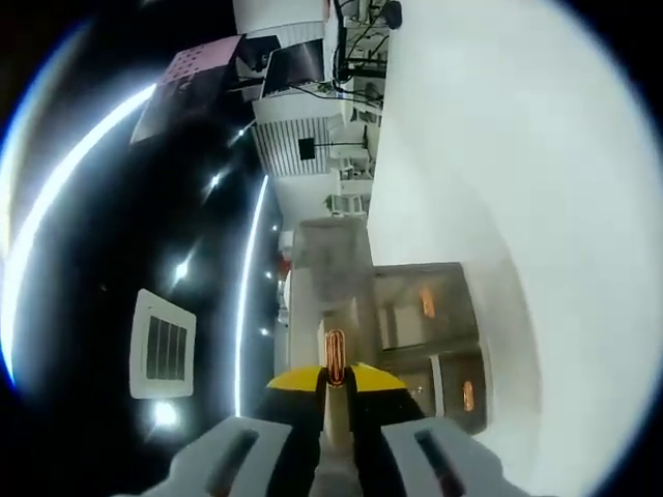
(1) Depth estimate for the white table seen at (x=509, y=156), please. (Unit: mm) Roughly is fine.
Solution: 144 millimetres.
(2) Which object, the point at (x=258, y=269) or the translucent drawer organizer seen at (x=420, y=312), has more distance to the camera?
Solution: The point at (x=258, y=269).
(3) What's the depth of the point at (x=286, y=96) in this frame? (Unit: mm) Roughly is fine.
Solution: 3523 millimetres.
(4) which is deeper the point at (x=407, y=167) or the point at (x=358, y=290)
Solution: The point at (x=407, y=167).
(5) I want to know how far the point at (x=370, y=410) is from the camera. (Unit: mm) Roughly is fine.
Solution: 68 millimetres.
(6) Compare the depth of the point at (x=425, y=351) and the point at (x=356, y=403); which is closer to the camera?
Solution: The point at (x=356, y=403).
